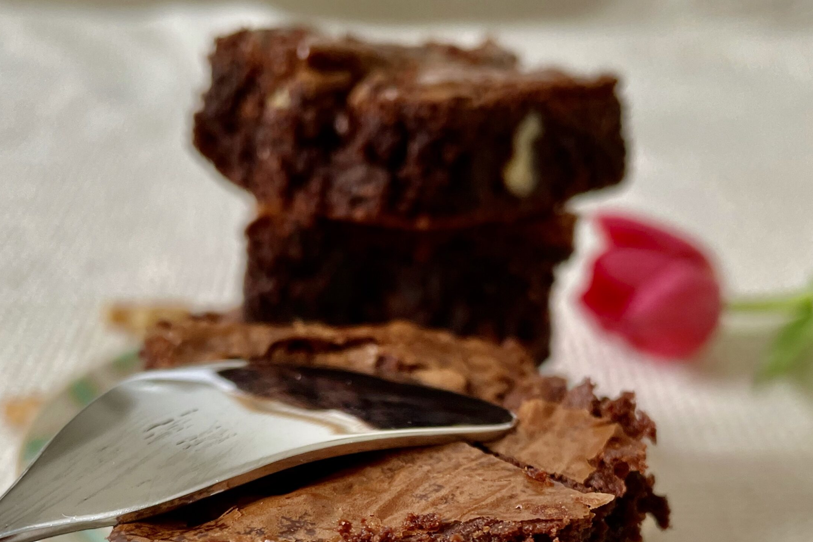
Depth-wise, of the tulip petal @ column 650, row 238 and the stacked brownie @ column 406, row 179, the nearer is the stacked brownie.
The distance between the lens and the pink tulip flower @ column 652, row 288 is 306 mm.
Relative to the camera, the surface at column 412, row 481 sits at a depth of 197 mm.
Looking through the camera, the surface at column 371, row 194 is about 249 mm away.
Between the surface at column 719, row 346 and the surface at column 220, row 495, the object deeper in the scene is the surface at column 719, row 346.
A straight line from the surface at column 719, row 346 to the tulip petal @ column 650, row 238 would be 26 mm long.
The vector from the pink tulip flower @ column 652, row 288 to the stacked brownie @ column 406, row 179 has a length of 76 mm.
